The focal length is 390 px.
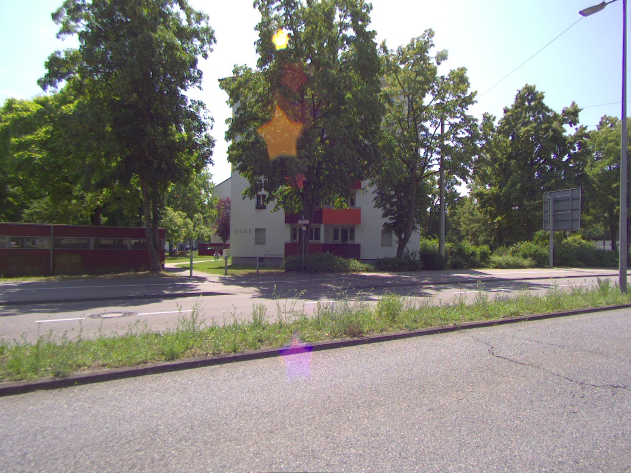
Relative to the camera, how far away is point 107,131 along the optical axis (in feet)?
52.3

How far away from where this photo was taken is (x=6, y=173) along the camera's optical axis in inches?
899

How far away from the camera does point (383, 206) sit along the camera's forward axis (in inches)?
996

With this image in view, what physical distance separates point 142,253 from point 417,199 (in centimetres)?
1591

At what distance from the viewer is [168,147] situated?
692 inches

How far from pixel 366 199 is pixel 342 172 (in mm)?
11871

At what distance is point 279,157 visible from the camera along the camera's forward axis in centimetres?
1804

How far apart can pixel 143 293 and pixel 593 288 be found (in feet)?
37.4

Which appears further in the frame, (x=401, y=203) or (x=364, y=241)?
(x=364, y=241)

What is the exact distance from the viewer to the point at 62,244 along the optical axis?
1701 centimetres

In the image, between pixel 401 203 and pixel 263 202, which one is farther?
pixel 263 202

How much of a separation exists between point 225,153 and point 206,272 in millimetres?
8099

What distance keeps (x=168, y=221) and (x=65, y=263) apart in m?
26.7

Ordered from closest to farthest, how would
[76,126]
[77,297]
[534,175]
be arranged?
[77,297] < [76,126] < [534,175]

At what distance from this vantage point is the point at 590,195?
38.6 meters

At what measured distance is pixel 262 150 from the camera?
19634mm

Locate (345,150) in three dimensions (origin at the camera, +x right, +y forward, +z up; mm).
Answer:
(1319, 17321, 3664)

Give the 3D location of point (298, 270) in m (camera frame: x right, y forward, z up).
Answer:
(-0.78, 17.68, -1.47)

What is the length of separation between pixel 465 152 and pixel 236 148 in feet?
43.7

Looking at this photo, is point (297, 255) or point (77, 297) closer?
point (77, 297)

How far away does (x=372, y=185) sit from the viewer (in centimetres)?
3051

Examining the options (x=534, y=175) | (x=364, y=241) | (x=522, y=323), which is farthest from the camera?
(x=534, y=175)

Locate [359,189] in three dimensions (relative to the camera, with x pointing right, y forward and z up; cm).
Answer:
(346, 3056, 357)
